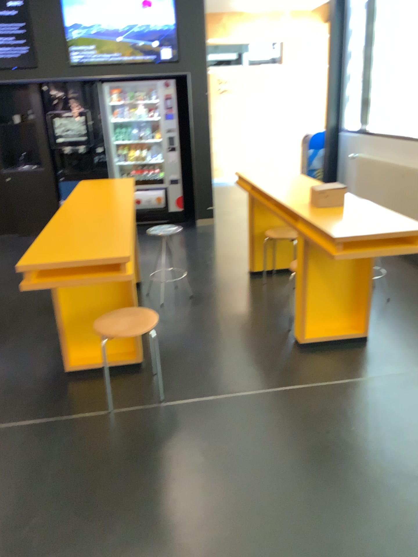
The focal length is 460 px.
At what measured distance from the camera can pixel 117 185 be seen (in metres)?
3.85

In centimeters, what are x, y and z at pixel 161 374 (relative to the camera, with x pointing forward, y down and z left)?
(280, 62, 29)

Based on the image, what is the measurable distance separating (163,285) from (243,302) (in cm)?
80

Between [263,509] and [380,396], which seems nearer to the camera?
[263,509]

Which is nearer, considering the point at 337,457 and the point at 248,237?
the point at 337,457

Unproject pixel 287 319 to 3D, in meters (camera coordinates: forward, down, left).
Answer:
(3.45, 0.36, -0.60)

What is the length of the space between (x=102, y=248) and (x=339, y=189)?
1.51 meters

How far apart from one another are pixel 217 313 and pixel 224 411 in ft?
3.98

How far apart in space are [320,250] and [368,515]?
1544 millimetres

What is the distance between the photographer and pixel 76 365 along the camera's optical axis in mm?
2836

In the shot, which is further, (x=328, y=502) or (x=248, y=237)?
(x=248, y=237)

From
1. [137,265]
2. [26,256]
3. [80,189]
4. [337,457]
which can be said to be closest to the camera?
[337,457]

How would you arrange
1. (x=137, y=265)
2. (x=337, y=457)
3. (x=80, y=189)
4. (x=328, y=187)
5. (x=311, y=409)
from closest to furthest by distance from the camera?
(x=337, y=457) → (x=311, y=409) → (x=328, y=187) → (x=80, y=189) → (x=137, y=265)

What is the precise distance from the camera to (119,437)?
229cm

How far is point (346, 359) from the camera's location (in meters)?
2.89

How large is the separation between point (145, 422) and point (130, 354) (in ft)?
1.86

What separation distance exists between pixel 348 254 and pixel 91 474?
162 cm

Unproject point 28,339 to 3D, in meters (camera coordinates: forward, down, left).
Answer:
(3.35, 0.49, 1.31)

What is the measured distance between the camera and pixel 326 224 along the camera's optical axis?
2.56m

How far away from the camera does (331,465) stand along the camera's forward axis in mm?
2053

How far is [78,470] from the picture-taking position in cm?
209

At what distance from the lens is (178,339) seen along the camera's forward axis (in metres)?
3.21

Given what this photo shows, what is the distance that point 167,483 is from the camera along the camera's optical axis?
2.00m
